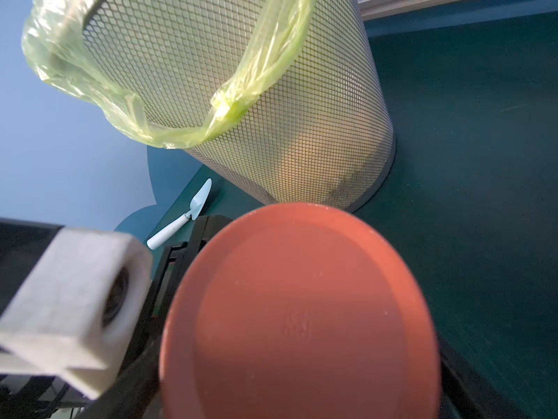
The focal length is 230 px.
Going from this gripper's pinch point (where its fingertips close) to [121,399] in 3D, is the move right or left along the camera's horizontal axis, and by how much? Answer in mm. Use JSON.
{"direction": "left", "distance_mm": 46}

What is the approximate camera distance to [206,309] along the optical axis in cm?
7.0

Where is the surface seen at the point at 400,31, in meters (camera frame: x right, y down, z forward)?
(0.218, -0.297, 0.396)

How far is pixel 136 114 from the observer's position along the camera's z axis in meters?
0.16

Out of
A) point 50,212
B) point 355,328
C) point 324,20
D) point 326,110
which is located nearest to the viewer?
point 355,328

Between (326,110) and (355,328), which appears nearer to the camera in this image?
(355,328)

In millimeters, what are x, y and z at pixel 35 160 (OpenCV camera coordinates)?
(-523, -100, 529)

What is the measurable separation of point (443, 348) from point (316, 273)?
4.7cm

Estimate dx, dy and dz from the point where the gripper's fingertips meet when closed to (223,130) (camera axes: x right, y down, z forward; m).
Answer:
(-0.045, -0.099, 0.070)

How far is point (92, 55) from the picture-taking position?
0.437 ft

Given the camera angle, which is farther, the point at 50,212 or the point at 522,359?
the point at 50,212

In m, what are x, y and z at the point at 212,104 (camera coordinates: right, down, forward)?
(-0.044, -0.066, 0.157)

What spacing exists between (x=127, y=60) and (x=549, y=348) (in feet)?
1.05

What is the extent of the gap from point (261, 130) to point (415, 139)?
0.694 feet

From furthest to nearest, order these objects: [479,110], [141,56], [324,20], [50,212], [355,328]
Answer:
1. [50,212]
2. [479,110]
3. [324,20]
4. [141,56]
5. [355,328]

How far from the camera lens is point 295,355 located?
0.209 ft

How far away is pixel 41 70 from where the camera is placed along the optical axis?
14.5 centimetres

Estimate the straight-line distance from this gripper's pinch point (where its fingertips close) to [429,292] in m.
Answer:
0.18

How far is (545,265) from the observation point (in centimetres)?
17.2

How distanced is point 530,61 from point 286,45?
0.30 m

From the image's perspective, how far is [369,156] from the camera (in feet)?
0.85

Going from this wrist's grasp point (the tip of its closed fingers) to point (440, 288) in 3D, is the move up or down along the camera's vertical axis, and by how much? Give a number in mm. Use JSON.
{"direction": "down", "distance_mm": 20}

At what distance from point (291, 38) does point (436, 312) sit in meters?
0.23

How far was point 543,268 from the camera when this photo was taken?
0.17 meters

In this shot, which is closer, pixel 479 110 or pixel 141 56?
pixel 141 56

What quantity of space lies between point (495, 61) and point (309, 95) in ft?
0.87

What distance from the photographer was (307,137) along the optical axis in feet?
0.69
